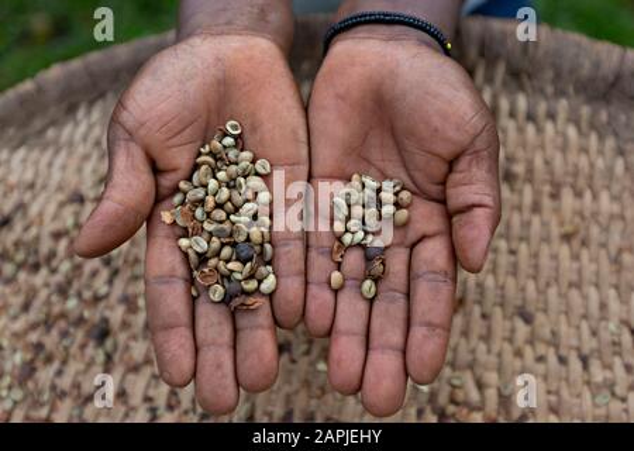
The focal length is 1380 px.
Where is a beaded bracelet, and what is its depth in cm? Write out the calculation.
Pixel: (388, 21)
Edge pixels: (333, 24), (441, 31)
Apparent size = sqrt((441 - 333)**2 + (31 - 24)**2) = 108 px
True size ~ 5.8 cm
Depth = focal length * true size / apparent size = 1380 * 5.8 / 108 = 74.1 cm
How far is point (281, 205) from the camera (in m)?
0.708
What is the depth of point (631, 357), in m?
0.767
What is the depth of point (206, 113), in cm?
71.4
